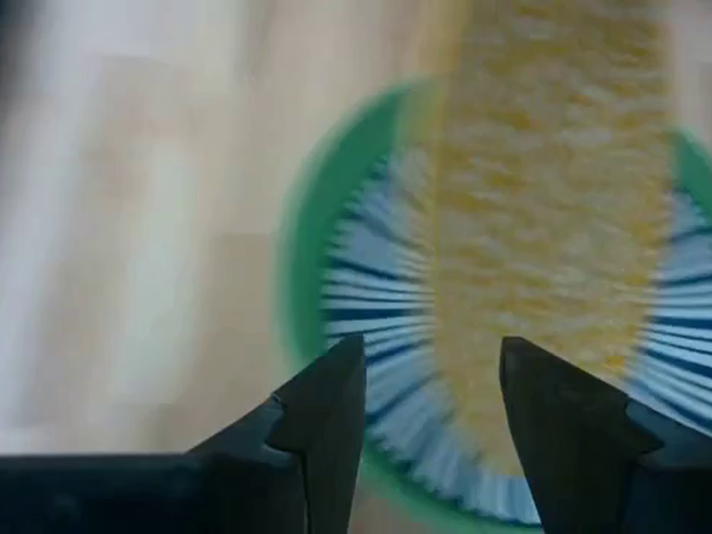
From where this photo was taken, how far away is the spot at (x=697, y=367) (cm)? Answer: About 23.7 centimetres
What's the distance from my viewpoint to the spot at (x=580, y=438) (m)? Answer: About 0.068 metres
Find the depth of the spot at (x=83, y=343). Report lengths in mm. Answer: About 260 millimetres
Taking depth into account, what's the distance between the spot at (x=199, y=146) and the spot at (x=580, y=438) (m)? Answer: About 0.271 metres
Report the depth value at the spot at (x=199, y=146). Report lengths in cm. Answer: About 28.9 centimetres
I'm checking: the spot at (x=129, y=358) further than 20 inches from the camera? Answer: No
